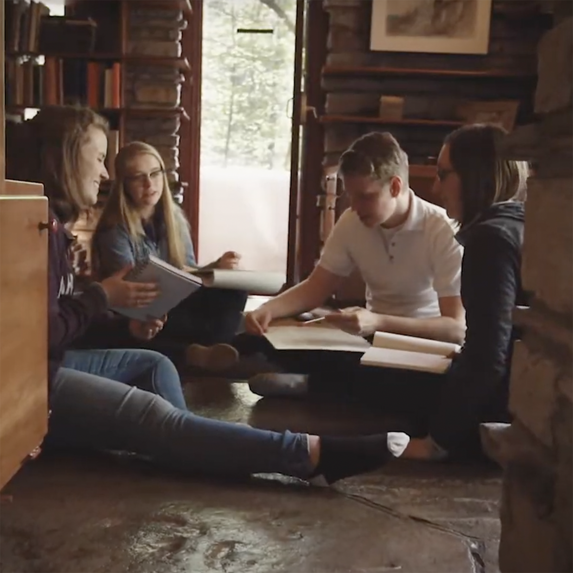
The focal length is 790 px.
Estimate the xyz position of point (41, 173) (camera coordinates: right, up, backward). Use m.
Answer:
(-0.48, 0.22, -1.56)

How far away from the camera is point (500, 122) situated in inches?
158

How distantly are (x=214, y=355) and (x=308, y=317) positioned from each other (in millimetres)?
301

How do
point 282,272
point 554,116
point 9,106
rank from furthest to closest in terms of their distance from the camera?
point 282,272 > point 9,106 > point 554,116

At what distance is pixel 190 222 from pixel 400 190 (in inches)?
103

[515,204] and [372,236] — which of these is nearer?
[515,204]

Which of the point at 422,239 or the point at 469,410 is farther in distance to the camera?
the point at 422,239

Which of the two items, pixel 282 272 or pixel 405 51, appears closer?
pixel 405 51

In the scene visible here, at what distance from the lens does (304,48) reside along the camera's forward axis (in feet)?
14.0

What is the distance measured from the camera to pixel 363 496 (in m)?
1.58

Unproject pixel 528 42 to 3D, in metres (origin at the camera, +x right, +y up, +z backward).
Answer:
(1.27, 1.28, -4.15)

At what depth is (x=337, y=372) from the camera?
7.27ft

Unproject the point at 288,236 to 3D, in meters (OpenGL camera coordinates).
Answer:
(0.01, 0.26, -4.05)

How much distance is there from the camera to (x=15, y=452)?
105cm

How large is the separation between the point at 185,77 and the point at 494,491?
11.1 feet

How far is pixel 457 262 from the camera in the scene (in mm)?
2088

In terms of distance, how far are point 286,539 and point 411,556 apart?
0.22 meters

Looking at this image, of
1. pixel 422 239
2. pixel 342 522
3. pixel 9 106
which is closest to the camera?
pixel 342 522

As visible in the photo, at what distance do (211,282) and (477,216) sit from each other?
860mm

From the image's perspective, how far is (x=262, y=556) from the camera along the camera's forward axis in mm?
1320

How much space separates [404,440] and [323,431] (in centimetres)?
45

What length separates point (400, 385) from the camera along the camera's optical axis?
203cm

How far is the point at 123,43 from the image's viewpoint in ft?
13.2
